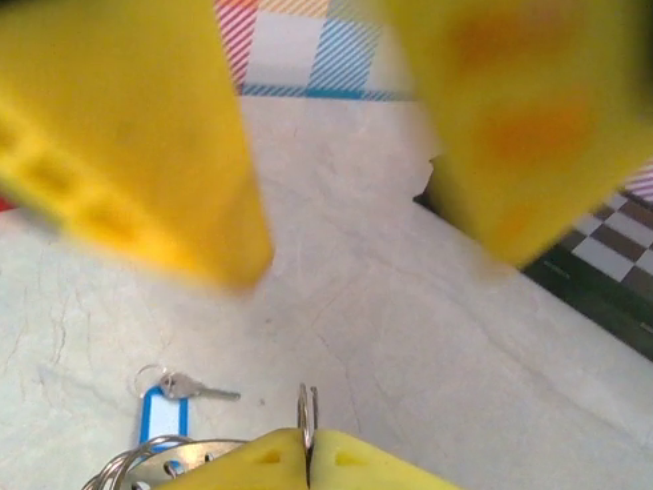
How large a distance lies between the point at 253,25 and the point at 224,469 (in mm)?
598

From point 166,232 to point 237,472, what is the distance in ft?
0.122

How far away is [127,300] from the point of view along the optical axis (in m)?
0.305

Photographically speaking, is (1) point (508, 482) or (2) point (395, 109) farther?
(2) point (395, 109)

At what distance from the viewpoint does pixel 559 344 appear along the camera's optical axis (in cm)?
38.4

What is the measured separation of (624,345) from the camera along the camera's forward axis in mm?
403

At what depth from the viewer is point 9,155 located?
0.061 meters

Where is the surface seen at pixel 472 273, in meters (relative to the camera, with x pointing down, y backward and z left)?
(0.023, -0.426, -0.117)

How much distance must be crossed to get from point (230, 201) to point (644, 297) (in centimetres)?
38.6

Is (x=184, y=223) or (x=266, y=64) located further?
(x=266, y=64)

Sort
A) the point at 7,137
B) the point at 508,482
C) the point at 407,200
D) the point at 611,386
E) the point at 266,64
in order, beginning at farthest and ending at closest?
the point at 266,64 > the point at 407,200 > the point at 611,386 > the point at 508,482 > the point at 7,137

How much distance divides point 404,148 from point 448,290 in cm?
23.0

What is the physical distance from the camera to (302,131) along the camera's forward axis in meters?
0.547

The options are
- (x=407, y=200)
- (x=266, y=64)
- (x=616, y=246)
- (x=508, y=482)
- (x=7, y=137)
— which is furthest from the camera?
(x=266, y=64)

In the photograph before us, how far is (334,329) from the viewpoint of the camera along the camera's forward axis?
1.097ft

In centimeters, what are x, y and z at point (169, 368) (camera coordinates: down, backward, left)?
(6.7, -27.7, 8.5)

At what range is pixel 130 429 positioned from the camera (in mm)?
244

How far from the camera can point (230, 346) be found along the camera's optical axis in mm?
300

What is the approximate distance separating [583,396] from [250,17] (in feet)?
1.635

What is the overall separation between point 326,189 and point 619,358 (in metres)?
0.264

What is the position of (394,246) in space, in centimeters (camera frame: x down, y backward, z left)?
(0.2, -42.6, -5.4)

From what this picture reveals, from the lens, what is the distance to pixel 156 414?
0.249 metres
